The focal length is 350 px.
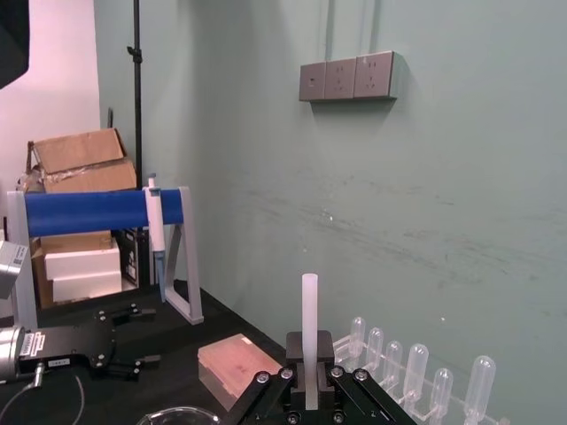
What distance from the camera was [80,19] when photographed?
2.233 meters

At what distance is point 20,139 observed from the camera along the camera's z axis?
2186 millimetres

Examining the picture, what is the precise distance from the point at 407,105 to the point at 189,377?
0.650 m

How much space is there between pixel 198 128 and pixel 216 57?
28.5 cm

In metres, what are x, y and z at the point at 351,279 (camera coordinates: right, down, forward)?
(0.160, 0.152, 0.868)

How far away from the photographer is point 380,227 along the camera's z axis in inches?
31.05

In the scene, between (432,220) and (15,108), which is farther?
(15,108)

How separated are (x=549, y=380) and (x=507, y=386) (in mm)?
71

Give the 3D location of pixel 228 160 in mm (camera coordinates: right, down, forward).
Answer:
(-208, -204, 1236)

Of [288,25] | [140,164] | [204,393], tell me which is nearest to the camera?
[204,393]

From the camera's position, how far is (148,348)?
0.627m

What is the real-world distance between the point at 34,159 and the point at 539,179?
2.119 m

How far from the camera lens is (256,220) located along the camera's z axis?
3.762 feet

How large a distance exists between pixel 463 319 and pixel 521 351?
0.335 feet

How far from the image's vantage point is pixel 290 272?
3.425ft

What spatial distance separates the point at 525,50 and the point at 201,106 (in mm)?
1071

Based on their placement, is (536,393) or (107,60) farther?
(107,60)

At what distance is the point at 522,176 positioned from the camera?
0.571 m

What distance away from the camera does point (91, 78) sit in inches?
92.34

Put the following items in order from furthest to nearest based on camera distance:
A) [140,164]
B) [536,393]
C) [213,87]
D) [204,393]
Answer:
[213,87], [140,164], [536,393], [204,393]

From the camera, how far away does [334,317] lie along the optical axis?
3.045ft

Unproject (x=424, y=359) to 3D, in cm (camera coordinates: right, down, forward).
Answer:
(11.3, 11.6, 28.4)

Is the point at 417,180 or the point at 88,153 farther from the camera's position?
the point at 88,153
